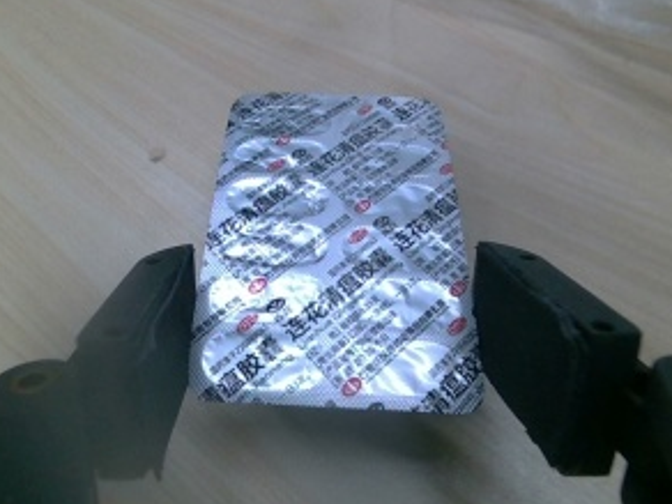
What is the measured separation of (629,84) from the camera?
174mm

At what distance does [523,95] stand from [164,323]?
147mm

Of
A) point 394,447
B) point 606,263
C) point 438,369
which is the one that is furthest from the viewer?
point 606,263

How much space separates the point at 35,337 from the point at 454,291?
111 mm

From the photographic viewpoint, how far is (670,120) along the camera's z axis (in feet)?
0.544

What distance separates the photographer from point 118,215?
5.91 inches

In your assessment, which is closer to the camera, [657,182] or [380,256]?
[380,256]

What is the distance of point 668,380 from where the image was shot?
0.065 metres

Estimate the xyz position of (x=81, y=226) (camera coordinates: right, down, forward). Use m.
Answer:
(-0.079, -0.008, 0.148)

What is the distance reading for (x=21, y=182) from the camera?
15.8 centimetres

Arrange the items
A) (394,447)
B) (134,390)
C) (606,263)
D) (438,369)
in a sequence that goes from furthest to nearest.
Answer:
(606,263), (394,447), (438,369), (134,390)

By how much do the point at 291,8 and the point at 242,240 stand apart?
0.146 m

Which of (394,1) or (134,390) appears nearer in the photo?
(134,390)

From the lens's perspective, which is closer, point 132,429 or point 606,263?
point 132,429

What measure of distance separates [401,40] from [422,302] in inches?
5.20

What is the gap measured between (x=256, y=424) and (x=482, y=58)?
0.146 m

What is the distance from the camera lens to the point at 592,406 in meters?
0.071

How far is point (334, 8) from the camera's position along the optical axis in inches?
7.91

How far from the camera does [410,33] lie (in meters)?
0.191

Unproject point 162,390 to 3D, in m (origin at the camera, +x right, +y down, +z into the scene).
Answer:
(-0.027, 0.021, 0.074)

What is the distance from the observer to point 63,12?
0.206 m

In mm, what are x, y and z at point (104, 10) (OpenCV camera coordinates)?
(-100, -104, 206)
